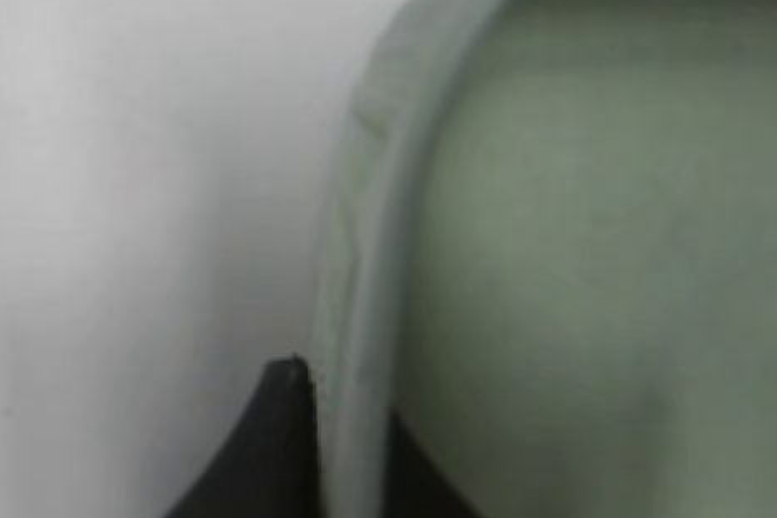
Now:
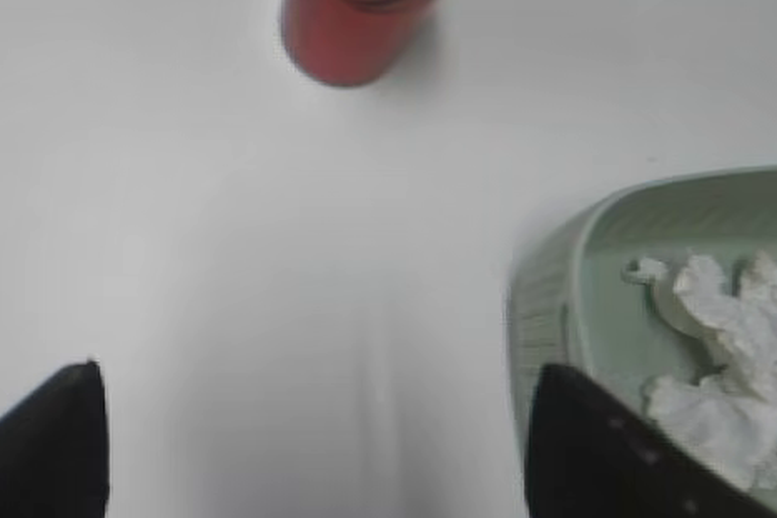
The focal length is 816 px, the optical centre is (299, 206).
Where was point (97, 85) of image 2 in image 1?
out of view
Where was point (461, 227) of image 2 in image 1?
out of view
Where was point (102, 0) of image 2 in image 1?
out of view
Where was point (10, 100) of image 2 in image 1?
out of view
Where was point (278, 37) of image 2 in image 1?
out of view
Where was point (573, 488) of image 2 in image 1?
on the gripper
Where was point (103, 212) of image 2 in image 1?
out of view
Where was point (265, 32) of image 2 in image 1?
out of view
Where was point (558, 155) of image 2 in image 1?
out of view
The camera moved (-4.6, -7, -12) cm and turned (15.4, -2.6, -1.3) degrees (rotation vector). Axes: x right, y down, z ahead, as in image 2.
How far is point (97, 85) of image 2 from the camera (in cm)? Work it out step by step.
Match in image 1: out of view, so can't triangulate
Depth by eye ≈ 34.2 cm
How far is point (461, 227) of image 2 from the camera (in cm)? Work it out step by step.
Match in image 1: out of view, so can't triangulate
Depth by eye ≈ 34.8 cm
